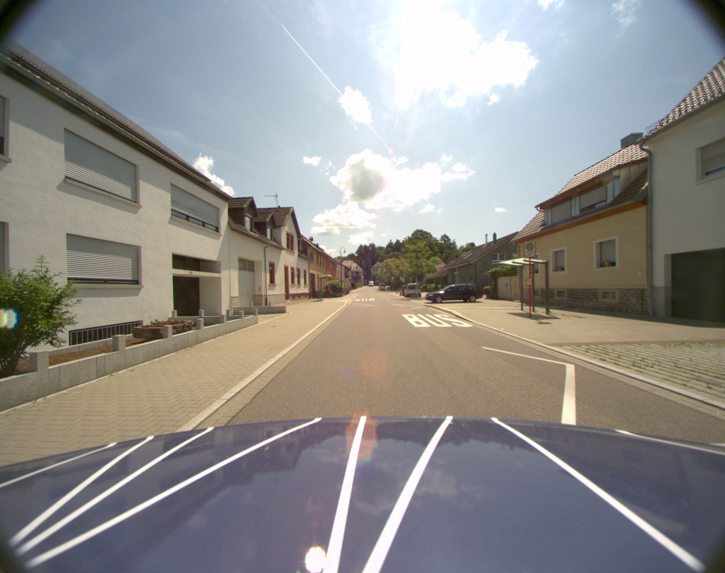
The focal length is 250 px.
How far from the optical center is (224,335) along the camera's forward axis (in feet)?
25.9

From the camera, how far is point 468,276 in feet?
125

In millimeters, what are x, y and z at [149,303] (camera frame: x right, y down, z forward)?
(-7885, 513, 9364)

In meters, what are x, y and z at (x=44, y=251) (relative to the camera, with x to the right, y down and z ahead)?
(-8.09, -0.96, 6.44)

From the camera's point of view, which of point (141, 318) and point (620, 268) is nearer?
point (141, 318)

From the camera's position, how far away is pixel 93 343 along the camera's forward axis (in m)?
7.79

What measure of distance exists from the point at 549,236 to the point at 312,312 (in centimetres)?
1594

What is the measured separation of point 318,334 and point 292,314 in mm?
5680

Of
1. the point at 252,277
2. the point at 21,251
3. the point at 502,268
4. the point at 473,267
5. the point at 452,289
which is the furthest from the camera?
the point at 473,267

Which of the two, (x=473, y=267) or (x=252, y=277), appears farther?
(x=473, y=267)

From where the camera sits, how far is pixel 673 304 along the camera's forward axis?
1011 centimetres

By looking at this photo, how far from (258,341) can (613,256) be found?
1637 cm

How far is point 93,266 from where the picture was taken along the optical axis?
7590 mm

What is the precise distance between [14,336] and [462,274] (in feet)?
138

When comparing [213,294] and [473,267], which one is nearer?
[213,294]

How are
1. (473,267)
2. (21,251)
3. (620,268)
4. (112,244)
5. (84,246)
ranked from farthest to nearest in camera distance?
(473,267) > (620,268) > (112,244) > (84,246) > (21,251)

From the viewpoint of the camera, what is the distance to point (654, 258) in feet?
34.4

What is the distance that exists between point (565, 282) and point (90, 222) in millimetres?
21606

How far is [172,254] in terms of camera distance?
10.5 m

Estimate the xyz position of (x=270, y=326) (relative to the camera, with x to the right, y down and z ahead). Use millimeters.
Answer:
(-3804, 1512, 10340)

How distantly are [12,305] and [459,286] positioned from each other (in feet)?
69.8

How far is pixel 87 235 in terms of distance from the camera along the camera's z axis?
7.40 meters

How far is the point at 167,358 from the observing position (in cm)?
570
